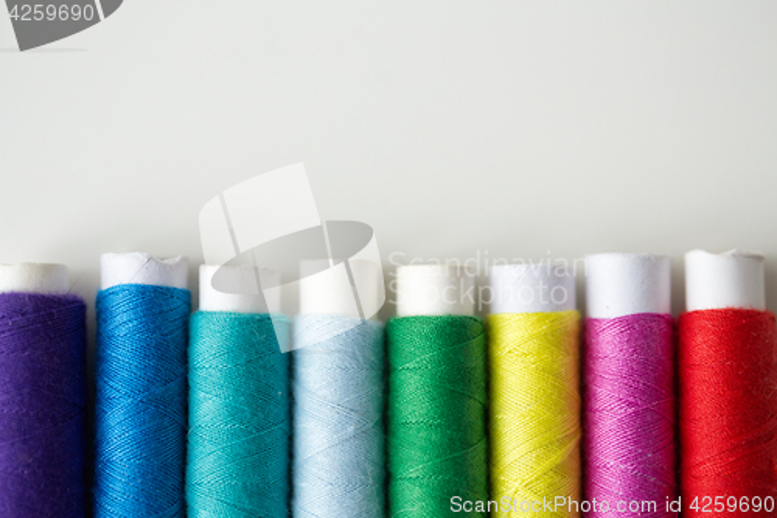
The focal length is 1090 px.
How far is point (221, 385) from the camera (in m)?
0.162
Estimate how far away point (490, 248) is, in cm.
17.7
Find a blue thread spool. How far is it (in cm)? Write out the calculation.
Position in the image: (339, 397)
Edges: (333, 269), (339, 515)
Size in pixels = √((339 - 333)² + (515 - 269)²) = 246 px
True size ≈ 3.7 cm
Distance = focal length · true size / size in pixels = 1090 · 3.7 / 246 = 16.4 cm
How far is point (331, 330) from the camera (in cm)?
16.5
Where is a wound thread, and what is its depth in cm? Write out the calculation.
Position in the image: (140, 400)
Edges: (137, 515), (143, 285)
Size in pixels = √((143 - 137)² + (515 - 285)²) = 230 px
True size ≈ 3.4 cm
Distance = focal length · true size / size in pixels = 1090 · 3.4 / 230 = 16.1 cm
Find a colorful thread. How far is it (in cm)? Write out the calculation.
Position in the image: (533, 409)
Edges: (533, 515), (535, 313)
Size in pixels = √((535 - 533)² + (515 - 313)²) = 202 px
True size ≈ 3.0 cm
Distance = focal length · true size / size in pixels = 1090 · 3.0 / 202 = 16.2 cm
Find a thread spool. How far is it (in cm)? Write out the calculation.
Position in the image: (628, 385)
Edges: (619, 515), (628, 254)
Size in pixels = √((628 - 619)² + (515 - 254)²) = 261 px
True size ≈ 3.9 cm
Distance = focal length · true size / size in pixels = 1090 · 3.9 / 261 = 16.3 cm
